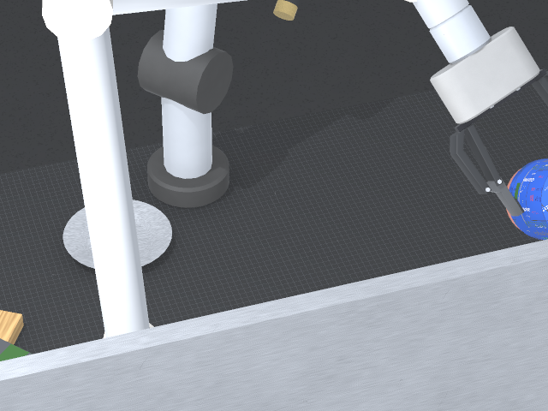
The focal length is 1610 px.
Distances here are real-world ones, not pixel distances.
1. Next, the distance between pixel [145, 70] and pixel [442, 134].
0.47 m
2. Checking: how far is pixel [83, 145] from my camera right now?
1.56 m
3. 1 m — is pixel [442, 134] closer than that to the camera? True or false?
false
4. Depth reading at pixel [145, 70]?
2.06 m
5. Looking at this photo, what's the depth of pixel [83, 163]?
1.58 m
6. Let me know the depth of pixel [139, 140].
3.27 m
